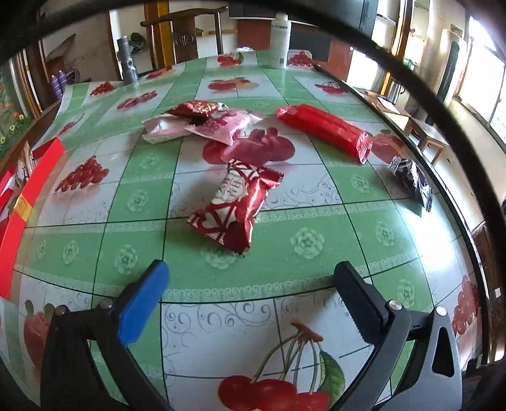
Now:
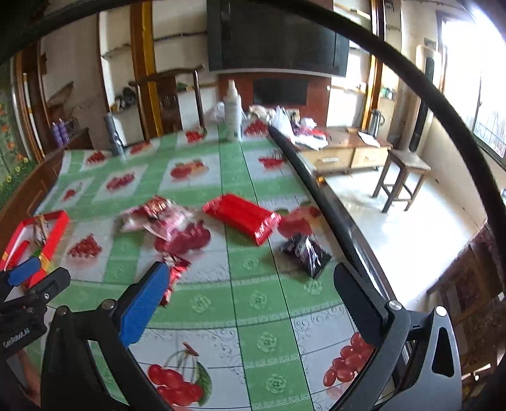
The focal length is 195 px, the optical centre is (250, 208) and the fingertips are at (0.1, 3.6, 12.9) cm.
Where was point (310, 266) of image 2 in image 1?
[423, 194]
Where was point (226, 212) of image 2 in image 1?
[311, 119]
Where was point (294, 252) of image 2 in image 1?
[406, 175]
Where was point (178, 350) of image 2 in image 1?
[283, 338]
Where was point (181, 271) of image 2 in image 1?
[269, 187]
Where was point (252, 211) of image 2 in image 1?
[342, 124]
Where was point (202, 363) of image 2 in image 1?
[329, 352]
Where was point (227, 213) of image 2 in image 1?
[312, 120]
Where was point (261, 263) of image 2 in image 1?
[371, 186]
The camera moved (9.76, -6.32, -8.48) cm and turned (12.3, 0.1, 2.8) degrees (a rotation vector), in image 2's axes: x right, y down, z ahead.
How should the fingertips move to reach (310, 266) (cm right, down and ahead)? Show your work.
Match in image 1: (423, 194)
Lens distortion: too large to triangulate
Estimated depth ≈ 22.3 cm
Right of the camera ≈ 7.3 cm
Down from the camera ≈ 7.1 cm
From the fingertips = (right, down, depth) - fingertips = (7.3, 7.1, 22.3) - (0.1, 3.6, 12.9) = (7.2, 3.5, 9.4) cm
Would the fingertips close on that exact spot? no
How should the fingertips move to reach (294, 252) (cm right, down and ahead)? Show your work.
Match in image 1: (406, 175)
Lens distortion: too large to triangulate
Estimated depth ≈ 23.5 cm
Right of the camera ≈ 5.5 cm
Down from the camera ≈ 5.5 cm
From the fingertips = (right, down, depth) - fingertips = (5.5, 5.5, 23.5) - (0.1, 3.6, 12.9) = (5.4, 1.9, 10.6) cm
Would the fingertips close on that exact spot? no
